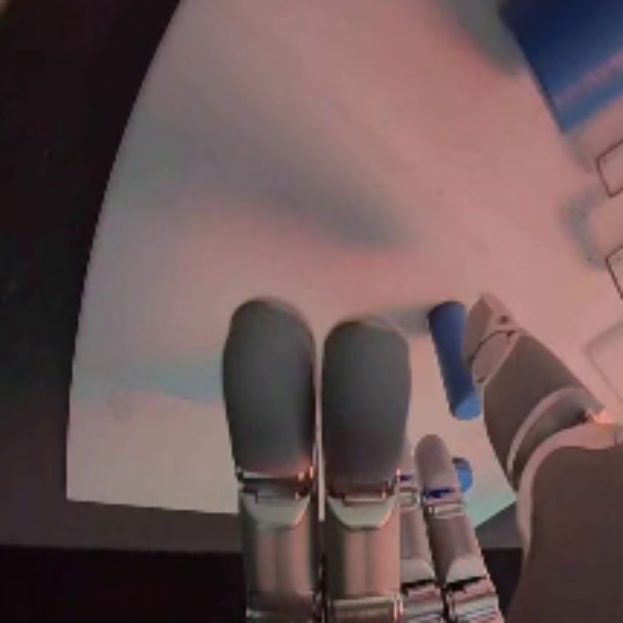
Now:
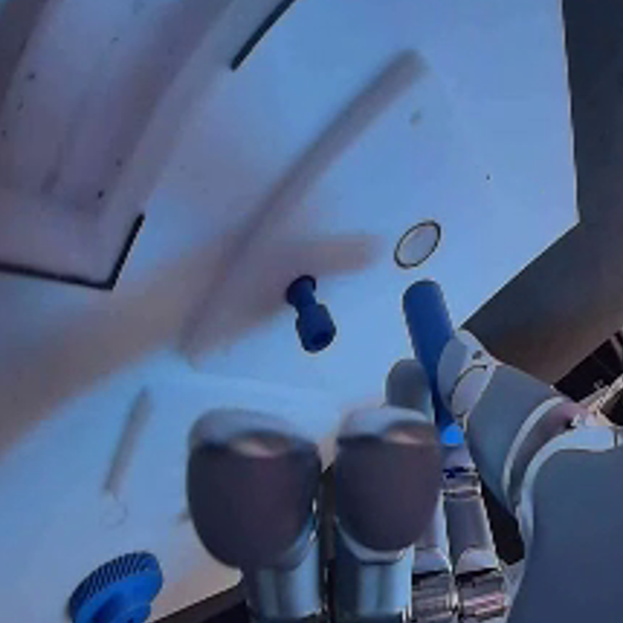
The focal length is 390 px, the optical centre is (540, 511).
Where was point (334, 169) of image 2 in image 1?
out of view
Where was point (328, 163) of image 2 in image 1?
out of view
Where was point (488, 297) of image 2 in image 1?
out of view
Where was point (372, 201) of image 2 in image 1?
out of view
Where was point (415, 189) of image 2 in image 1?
out of view
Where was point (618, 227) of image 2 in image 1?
out of view
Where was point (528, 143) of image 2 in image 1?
out of view
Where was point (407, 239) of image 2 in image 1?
out of view
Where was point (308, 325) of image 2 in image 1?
out of view
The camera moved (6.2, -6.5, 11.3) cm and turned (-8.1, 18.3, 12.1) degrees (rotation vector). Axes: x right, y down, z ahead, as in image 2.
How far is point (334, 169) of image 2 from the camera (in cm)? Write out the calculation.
Match in image 1: out of view, so can't triangulate
Estimated depth ≈ 9.1 cm
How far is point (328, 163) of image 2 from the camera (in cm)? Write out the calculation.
Match in image 1: out of view, so can't triangulate
Estimated depth ≈ 8.8 cm
